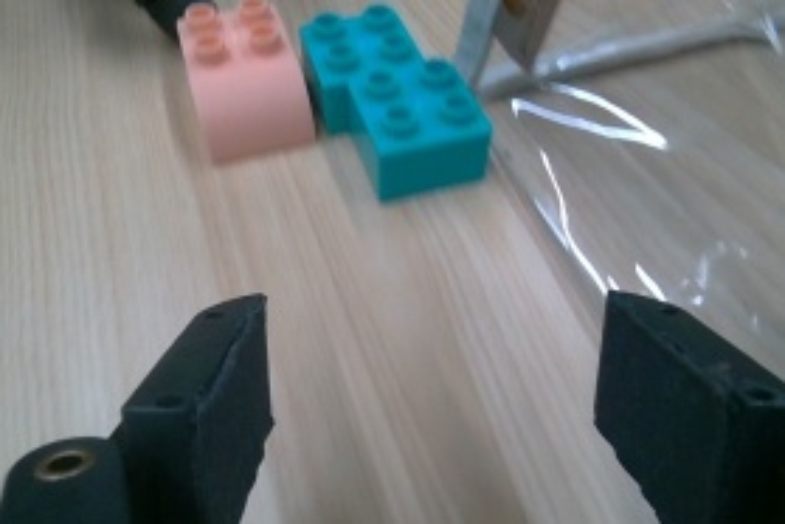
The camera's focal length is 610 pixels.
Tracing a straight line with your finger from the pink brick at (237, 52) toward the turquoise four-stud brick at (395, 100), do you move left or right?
Right.
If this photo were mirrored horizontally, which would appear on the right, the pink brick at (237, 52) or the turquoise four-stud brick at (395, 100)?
The pink brick.
